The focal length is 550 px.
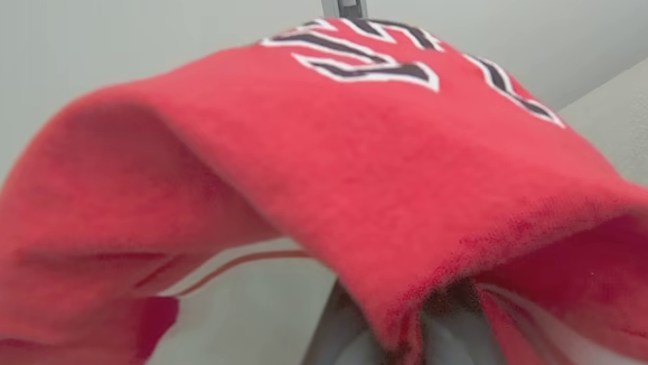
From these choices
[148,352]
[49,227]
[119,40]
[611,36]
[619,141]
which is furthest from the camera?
[611,36]

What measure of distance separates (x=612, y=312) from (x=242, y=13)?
2.080 feet

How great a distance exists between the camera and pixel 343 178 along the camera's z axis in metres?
0.079

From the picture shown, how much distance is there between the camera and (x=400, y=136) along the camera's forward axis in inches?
3.24

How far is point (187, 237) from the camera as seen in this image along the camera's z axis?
0.345ft

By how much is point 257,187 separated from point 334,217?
0.014 meters

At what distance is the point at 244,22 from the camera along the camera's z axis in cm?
67.3

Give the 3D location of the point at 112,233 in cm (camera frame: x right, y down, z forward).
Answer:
(-3.8, 0.9, 10.7)

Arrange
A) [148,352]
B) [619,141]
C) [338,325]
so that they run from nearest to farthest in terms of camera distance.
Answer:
1. [338,325]
2. [148,352]
3. [619,141]

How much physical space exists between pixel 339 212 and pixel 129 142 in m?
0.046

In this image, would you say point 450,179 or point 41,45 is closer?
point 450,179

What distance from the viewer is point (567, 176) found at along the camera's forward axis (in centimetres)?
7.6

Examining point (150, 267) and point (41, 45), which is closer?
point (150, 267)

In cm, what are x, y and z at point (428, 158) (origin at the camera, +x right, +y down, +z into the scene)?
(1.5, -0.4, 7.9)

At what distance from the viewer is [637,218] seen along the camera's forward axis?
0.079m

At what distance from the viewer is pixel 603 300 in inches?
3.66

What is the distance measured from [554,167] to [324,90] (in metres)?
0.040

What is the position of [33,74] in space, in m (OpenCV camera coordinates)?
(-0.272, -0.102, 0.561)

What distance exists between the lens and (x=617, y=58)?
1258mm

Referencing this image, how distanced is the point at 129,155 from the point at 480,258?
2.59 inches

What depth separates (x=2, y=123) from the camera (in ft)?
1.834

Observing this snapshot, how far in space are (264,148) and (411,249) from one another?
2.8 cm
